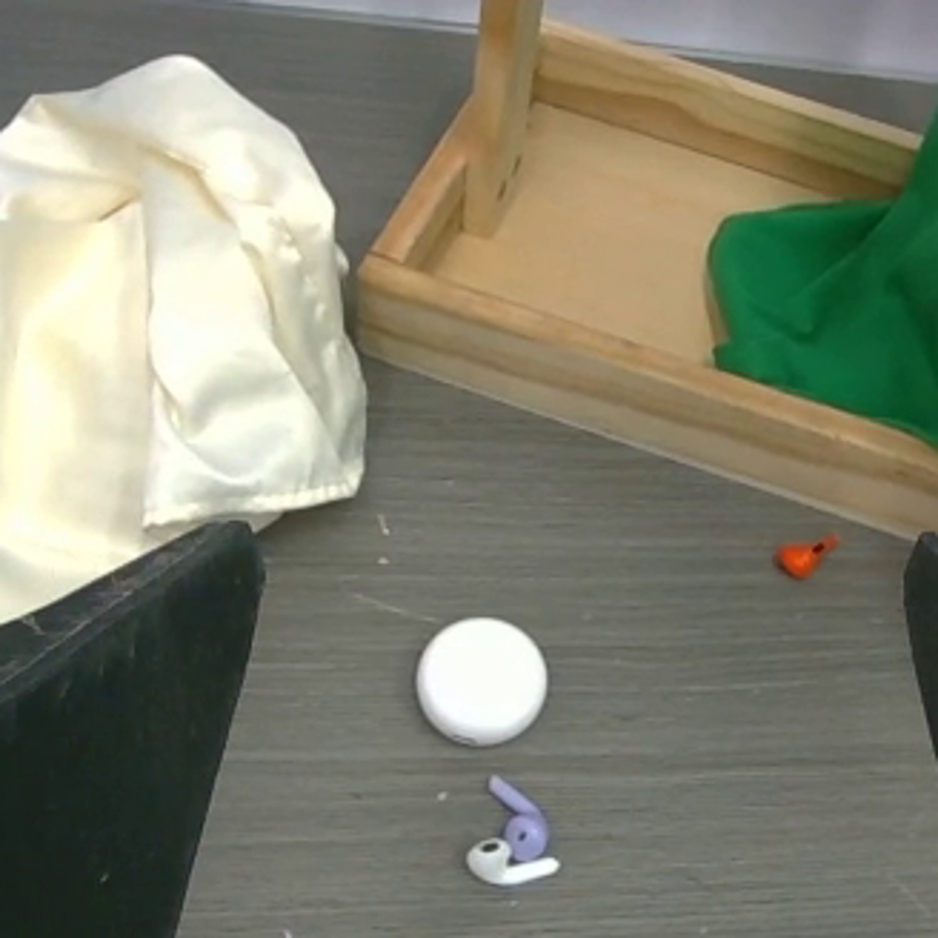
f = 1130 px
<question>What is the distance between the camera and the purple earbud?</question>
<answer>0.394 meters</answer>
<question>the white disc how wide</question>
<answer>0.048 meters</answer>
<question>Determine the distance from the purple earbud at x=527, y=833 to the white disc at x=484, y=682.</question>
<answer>0.057 meters</answer>
